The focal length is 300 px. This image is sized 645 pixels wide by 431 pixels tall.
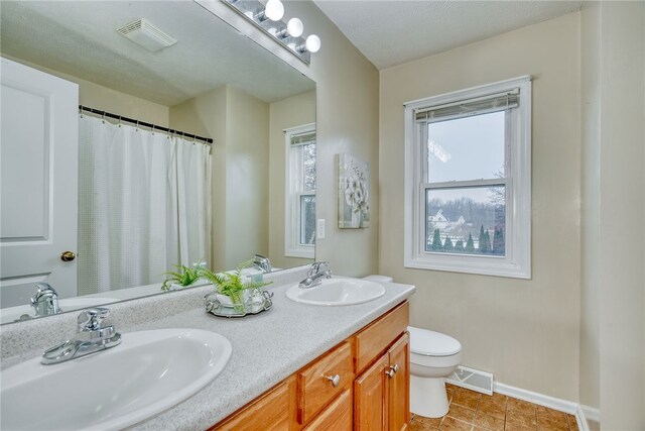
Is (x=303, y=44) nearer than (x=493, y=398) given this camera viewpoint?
Yes

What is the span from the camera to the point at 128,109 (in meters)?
0.93

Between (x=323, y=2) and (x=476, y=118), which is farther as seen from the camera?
(x=476, y=118)

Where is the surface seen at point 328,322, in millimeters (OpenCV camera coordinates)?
(17, 337, 941)

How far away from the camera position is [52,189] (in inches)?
30.4

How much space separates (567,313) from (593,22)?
165 centimetres

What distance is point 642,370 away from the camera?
4.26 feet

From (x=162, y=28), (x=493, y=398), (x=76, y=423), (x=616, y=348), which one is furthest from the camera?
(x=493, y=398)

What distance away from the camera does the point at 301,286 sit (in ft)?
4.53

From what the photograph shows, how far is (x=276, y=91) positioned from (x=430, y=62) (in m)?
1.48

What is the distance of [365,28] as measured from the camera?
2.02 meters

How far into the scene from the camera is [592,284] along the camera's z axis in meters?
1.54

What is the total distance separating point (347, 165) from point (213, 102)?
1038 millimetres

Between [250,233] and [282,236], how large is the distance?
8.8 inches

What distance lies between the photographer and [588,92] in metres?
1.67

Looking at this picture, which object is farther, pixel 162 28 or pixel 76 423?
pixel 162 28

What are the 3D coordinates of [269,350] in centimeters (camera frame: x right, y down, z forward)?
(-13, 33, 72)

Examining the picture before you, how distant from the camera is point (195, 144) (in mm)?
1132

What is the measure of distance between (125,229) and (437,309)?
2.13 meters

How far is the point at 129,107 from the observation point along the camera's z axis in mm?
936

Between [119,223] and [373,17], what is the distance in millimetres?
1886

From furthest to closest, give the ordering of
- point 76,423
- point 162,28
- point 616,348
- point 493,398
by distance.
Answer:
point 493,398
point 616,348
point 162,28
point 76,423

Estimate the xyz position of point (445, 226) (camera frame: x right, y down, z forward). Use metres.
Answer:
(0.97, 0.09, 2.36)
